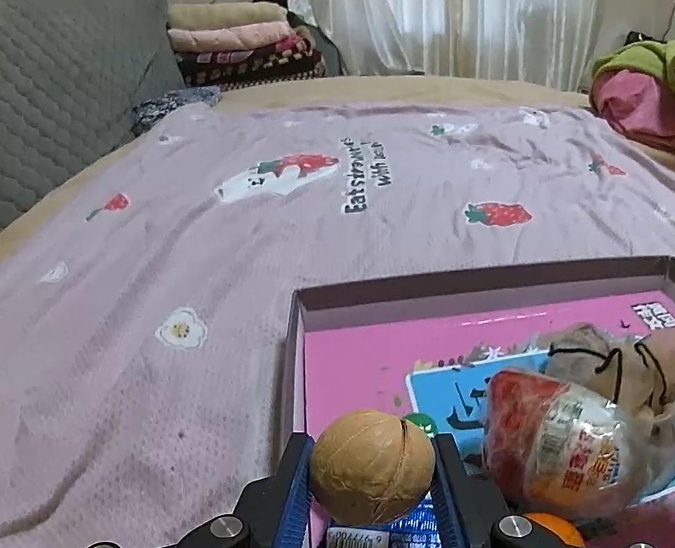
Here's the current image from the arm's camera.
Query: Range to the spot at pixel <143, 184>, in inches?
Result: 21.7 inches
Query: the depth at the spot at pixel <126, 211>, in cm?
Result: 47.6 centimetres
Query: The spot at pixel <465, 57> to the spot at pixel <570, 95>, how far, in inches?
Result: 53.9 inches
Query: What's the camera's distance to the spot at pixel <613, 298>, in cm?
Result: 27.4 centimetres
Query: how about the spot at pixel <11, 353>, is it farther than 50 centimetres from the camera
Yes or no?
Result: No
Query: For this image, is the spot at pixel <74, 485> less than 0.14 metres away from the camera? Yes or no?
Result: No
